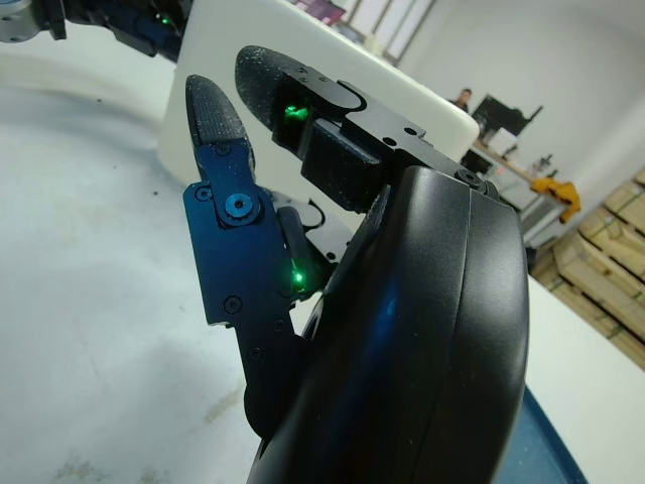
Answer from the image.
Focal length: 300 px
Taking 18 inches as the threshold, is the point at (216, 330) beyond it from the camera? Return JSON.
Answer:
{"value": false}
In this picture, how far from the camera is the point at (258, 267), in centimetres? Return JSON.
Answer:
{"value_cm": 7.3}
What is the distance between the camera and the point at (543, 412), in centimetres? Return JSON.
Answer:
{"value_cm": 24.9}
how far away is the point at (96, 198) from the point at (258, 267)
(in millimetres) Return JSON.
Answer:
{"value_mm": 207}
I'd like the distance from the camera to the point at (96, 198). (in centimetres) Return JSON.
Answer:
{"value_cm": 21.8}
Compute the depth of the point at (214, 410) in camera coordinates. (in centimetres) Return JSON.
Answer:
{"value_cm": 15.3}
